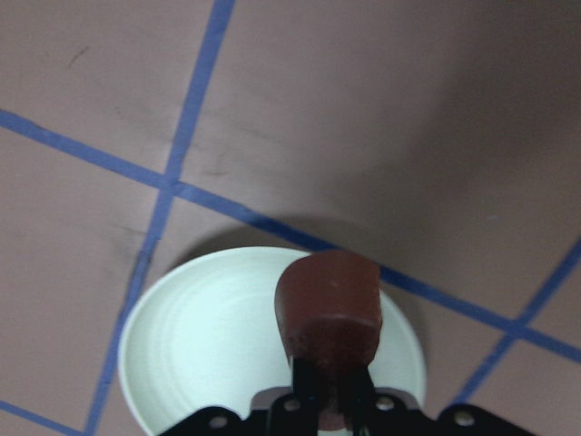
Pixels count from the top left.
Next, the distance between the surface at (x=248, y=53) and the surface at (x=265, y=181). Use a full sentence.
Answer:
The distance separating the surface at (x=248, y=53) and the surface at (x=265, y=181) is roughly 7 cm.
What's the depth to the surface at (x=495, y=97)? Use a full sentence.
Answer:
The depth of the surface at (x=495, y=97) is 22 cm.
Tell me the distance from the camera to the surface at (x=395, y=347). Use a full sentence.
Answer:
The surface at (x=395, y=347) sits 27 cm from the camera.
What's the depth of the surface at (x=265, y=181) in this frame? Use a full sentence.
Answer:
Looking through the camera, the surface at (x=265, y=181) is about 25 cm away.
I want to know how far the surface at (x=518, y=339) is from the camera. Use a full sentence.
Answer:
In this image, the depth of the surface at (x=518, y=339) is roughly 27 cm.
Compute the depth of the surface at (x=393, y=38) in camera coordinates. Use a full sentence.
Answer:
In camera coordinates, the surface at (x=393, y=38) has a depth of 21 cm.
